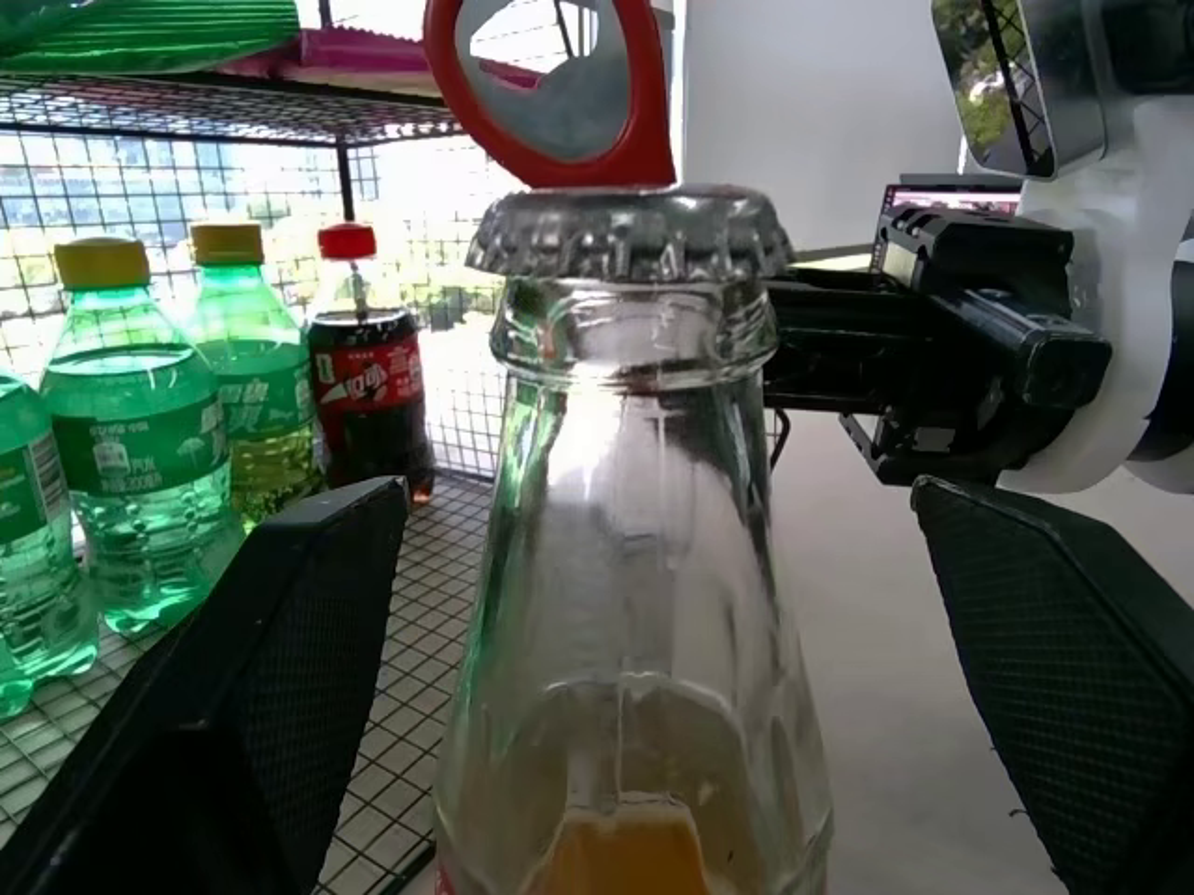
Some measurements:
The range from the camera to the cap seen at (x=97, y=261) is 267 mm.
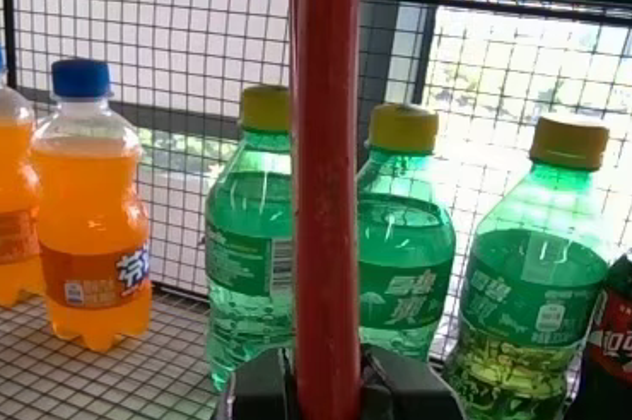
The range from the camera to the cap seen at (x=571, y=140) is 284 mm.
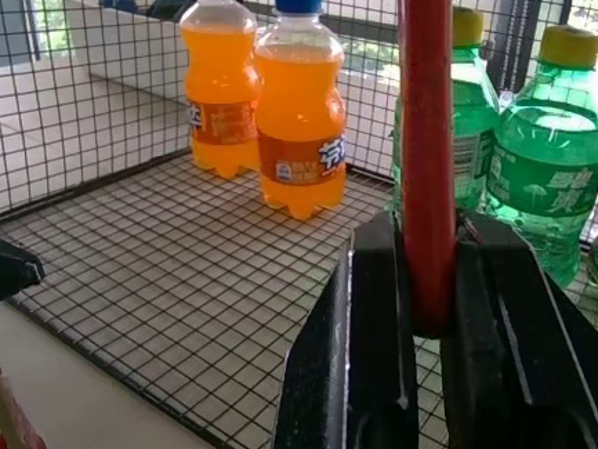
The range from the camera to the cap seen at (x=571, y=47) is 272 mm.
